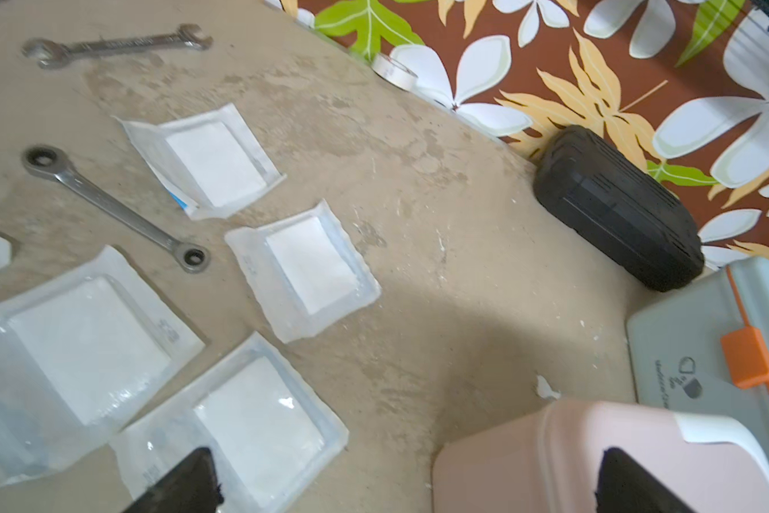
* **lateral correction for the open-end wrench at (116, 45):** left
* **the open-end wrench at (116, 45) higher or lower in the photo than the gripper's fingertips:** higher
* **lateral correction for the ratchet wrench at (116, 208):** left
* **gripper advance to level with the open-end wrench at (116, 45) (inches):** 12.9
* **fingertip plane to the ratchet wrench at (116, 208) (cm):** 20.3
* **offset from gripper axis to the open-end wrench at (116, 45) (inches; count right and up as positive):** (-10.4, 3.5)
